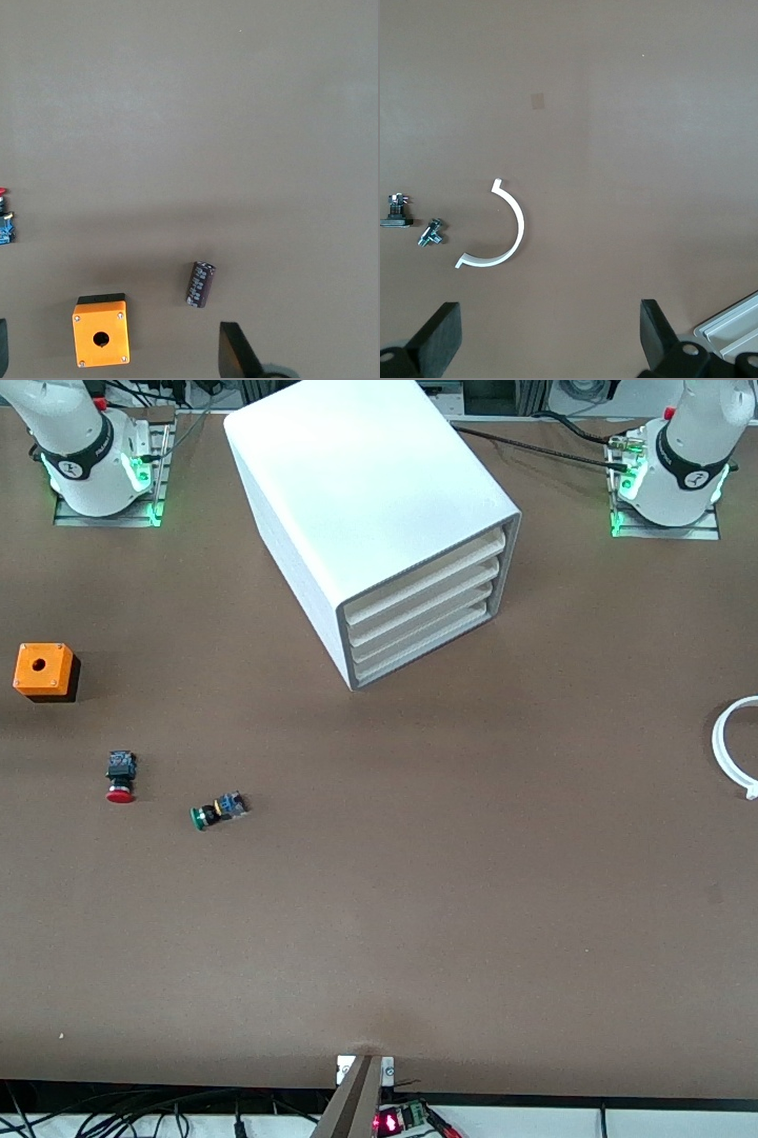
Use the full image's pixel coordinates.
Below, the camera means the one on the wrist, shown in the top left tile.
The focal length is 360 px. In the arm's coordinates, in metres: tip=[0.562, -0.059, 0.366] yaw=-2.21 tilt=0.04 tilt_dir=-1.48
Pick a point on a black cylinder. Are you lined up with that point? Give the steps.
Black cylinder: pixel (202, 283)
Going straight down, the gripper lands at: (123, 217)
Gap right in the image ≈ 0.113 m
Gap up in the image ≈ -0.095 m
Image right, in the arm's axes = (cos(yaw), sin(yaw)) = (cos(-2.21), sin(-2.21)) = (-0.597, -0.803)
Image up, in the arm's axes = (-sin(yaw), cos(yaw)) = (0.803, -0.597)
Move = gap right · image right + gap up · image up = 0.113 · (-0.597, -0.803) + (-0.095) · (0.803, -0.597) = (-0.144, -0.034) m
Target = tip + move = (0.562, -0.059) + (-0.144, -0.034) = (0.418, -0.093) m
Distance to move = √((-0.144)² + (-0.034)²) = 0.148 m
Lined up (within 0.02 m)? 0.148 ≥ 0.02, so no
